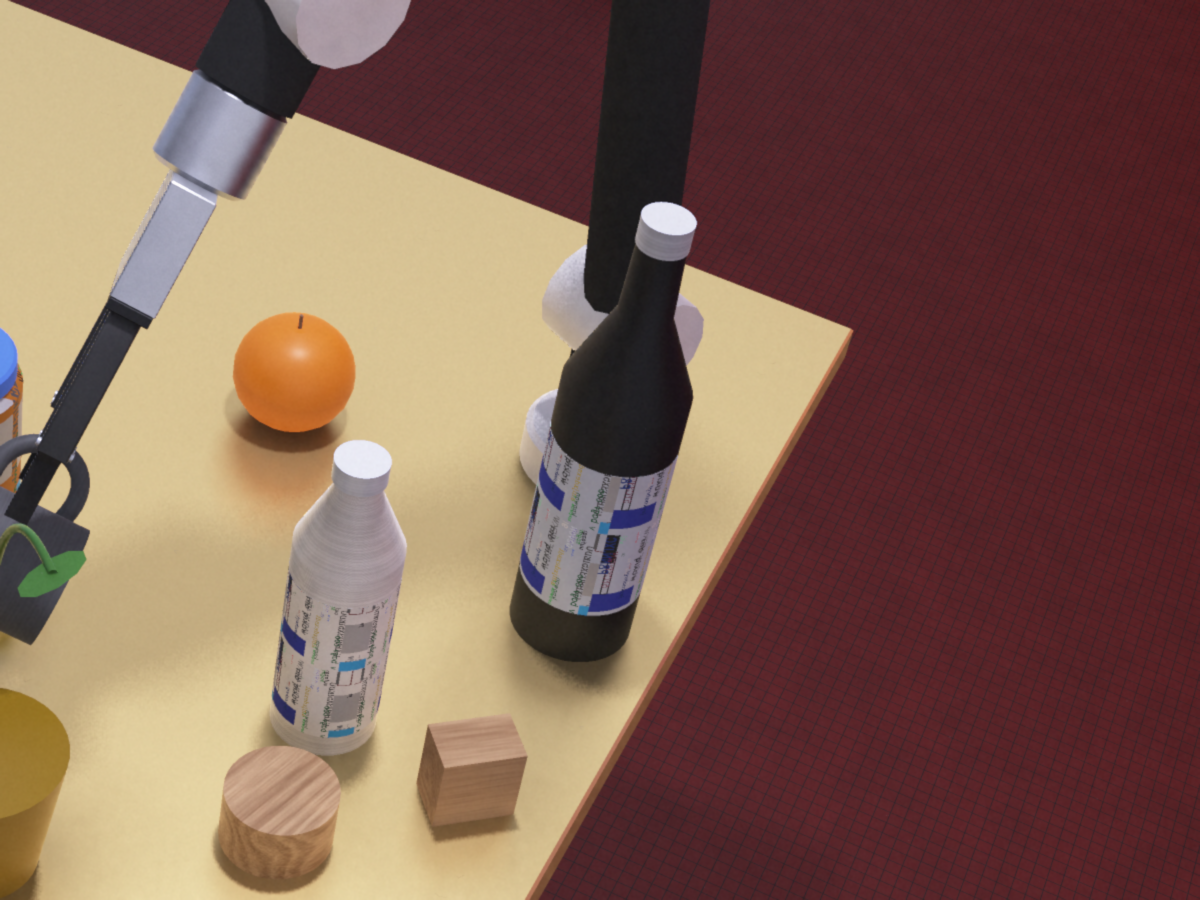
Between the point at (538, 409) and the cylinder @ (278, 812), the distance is 39 centimetres.
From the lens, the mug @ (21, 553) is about 113 centimetres away.
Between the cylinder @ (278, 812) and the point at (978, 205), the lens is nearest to the cylinder @ (278, 812).
